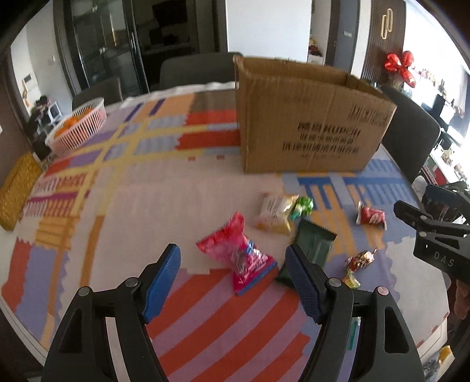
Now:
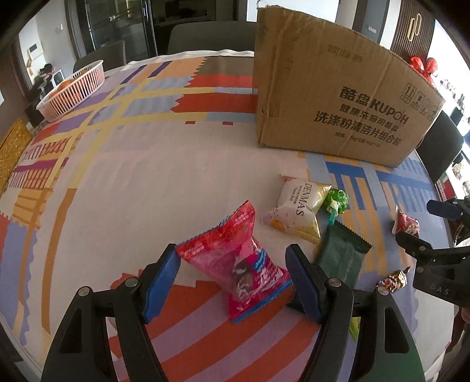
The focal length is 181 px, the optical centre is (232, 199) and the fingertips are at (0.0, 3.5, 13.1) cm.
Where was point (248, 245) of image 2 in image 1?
[240, 239]
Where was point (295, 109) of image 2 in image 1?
[266, 145]
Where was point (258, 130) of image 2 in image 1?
[243, 161]
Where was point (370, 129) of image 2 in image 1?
[328, 147]
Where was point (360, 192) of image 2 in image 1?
[327, 196]
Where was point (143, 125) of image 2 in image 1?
[153, 162]
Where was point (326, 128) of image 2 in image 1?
[293, 153]
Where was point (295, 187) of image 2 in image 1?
[270, 200]
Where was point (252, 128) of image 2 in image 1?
[239, 159]
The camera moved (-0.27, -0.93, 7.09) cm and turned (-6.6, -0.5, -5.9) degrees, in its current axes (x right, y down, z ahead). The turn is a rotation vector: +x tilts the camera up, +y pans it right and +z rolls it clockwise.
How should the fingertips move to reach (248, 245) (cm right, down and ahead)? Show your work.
Match in image 1: (240, 239)
Lens distortion: small
Corrected for the turn = (240, 239) rotated by (6.6, 0.5, 5.9) degrees = (238, 218)
Parallax in y = 218 − 245 = -27 px
Pixels from centre = 218 − 199 = 19 px
Depth = (focal length × move down − pixels from centre × move ahead) ÷ parallax = (181 × (-0.93) − 19 × 7.09) ÷ (-27) = (-168.33 − 134.71) ÷ (-27) = -303.04 ÷ (-27) = 11.2 cm
Right of the camera = (x − centre x) × depth ÷ focal length = (248 − 232) × 11.2 ÷ 181 = 1.0 cm
Down from the camera = (y − centre y) × depth ÷ focal length = (245 − 199) × 11.2 ÷ 181 = 2.8 cm
From the fingertips = (right, down, depth) − fingertips = (1.0, 2.8, 11.2) − (0.0, 3.5, 13.1) = (1.0, -0.7, -1.9) cm
Between the fingers? maybe
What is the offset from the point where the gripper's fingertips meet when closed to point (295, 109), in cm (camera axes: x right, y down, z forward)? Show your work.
Match in image 1: (266, 145)
Lens distortion: too large to triangulate
Estimated depth ≈ 14.3 cm
Right of the camera ≈ 5.7 cm
Down from the camera ≈ -8.2 cm
From the fingertips = (right, down, depth) − fingertips = (5.7, -8.2, 14.3) − (0.0, 3.5, 13.1) = (5.7, -11.7, 1.2) cm
Between the fingers? no
